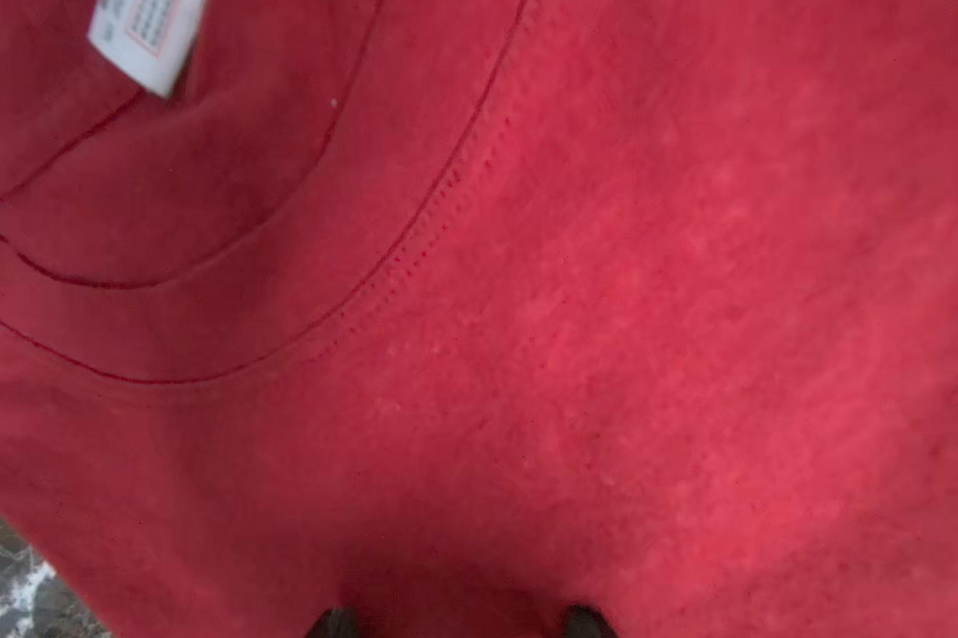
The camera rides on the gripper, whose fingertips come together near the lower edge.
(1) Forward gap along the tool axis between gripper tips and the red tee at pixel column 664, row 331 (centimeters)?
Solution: 1.2
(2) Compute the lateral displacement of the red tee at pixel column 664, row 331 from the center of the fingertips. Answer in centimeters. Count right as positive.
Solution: 3.5
